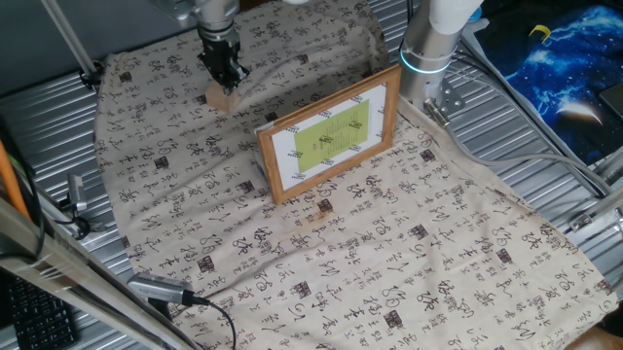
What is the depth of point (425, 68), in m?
1.07
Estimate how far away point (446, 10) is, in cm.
90.7
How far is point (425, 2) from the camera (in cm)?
93.1
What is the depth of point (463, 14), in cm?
93.0
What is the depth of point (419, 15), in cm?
98.0
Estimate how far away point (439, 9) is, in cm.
90.5
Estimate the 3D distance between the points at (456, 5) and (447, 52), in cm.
15.0
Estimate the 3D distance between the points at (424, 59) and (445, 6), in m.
0.17
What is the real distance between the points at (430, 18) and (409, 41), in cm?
10.2
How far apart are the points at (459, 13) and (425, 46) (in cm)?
11.1
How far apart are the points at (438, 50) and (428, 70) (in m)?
0.07
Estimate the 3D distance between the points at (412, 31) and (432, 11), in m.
0.10
